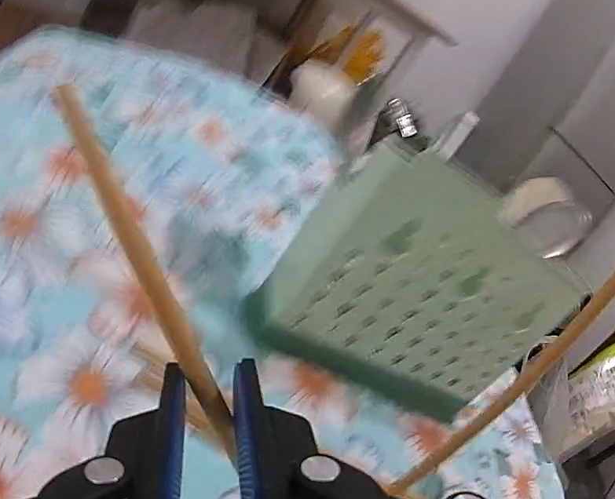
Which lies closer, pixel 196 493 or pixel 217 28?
pixel 196 493

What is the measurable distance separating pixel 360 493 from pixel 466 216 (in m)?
0.192

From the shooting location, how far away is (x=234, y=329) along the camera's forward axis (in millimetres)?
262

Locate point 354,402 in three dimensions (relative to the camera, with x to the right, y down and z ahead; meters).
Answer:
(0.031, 0.091, 0.281)

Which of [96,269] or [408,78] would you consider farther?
[408,78]

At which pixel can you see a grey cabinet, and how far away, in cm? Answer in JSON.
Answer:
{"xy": [594, 80], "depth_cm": 163.3}

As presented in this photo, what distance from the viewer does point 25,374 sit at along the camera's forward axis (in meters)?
0.167

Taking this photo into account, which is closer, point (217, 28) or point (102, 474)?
point (102, 474)

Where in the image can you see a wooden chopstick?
(122, 237)

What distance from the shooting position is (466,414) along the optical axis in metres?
0.353

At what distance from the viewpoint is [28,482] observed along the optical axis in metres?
0.139

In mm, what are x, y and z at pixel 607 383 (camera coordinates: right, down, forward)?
(1012, 412, 1325)

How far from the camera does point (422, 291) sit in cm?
26.7

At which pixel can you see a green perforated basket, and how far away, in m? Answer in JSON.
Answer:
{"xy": [405, 276], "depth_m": 0.259}

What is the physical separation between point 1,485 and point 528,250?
277 mm

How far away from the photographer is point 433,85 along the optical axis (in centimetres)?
225.2

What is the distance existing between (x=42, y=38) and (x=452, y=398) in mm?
516

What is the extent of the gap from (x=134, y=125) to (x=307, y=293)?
19.7cm

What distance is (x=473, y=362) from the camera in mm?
308

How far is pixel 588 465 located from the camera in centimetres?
157.9
